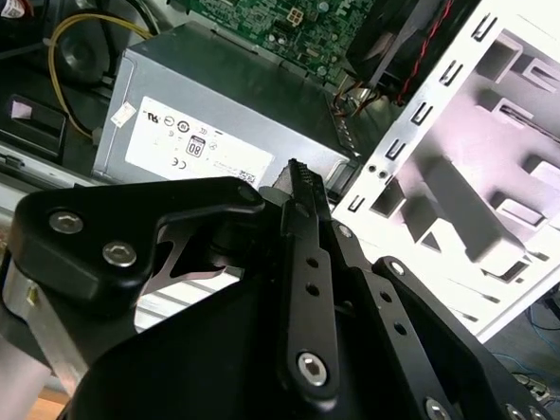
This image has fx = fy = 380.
Okay, pixel (308,159) versus pixel (56,347): which one's closer to the camera? Answer in a sentence.
Answer: Between pixel (308,159) and pixel (56,347), the one closer to the camera is pixel (56,347).
Can you tell if pixel (76,19) is more than 10 cm away from the camera?
Answer: yes
How far does pixel (543,388) lie from the point of view of this shot? No need to be exact. Answer in a sentence.
Answer: The camera is separated from pixel (543,388) by 187 cm.
Depth reading at pixel (135,200)? No need to be exact. Answer in a sentence.
Answer: The range from the camera to pixel (135,200) is 9 cm.
For this image, determine the depth of pixel (10,14). No need to be exact. Answer in a sentence.
Answer: Relative to the camera, pixel (10,14) sits at a depth of 25 cm.
Calculate the distance from pixel (56,347) to pixel (543,388). No need to be exact. Answer in a sentence.
Answer: The distance of pixel (56,347) from pixel (543,388) is about 240 cm.
